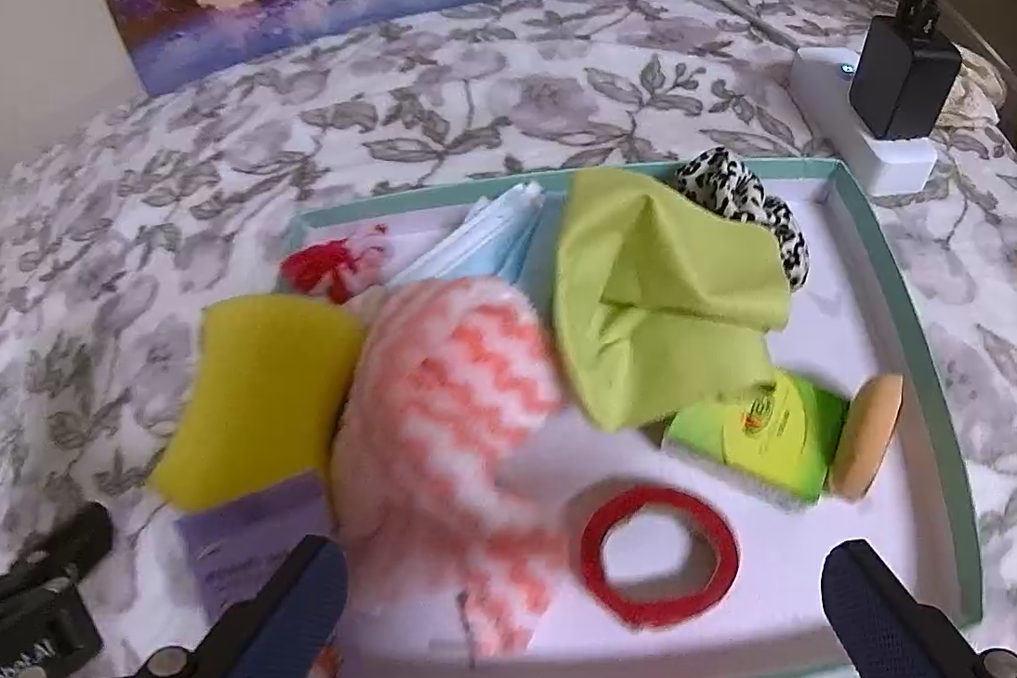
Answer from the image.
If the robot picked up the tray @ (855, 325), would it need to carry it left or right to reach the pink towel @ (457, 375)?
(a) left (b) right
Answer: a
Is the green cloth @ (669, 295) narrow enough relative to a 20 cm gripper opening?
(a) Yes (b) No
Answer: a
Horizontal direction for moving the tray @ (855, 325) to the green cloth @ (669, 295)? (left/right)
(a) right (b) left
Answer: b
